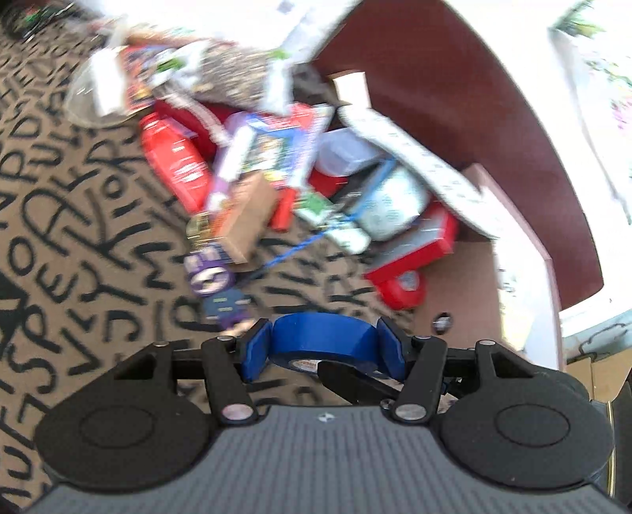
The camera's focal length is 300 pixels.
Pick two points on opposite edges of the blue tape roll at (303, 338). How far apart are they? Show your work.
Actual size ~ 4.7 cm
Edge pixels: (271, 342), (377, 342)
Size in the image = 377 - 271 = 106 px
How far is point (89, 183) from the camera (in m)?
0.163
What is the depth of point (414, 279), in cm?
31.6
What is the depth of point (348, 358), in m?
0.121
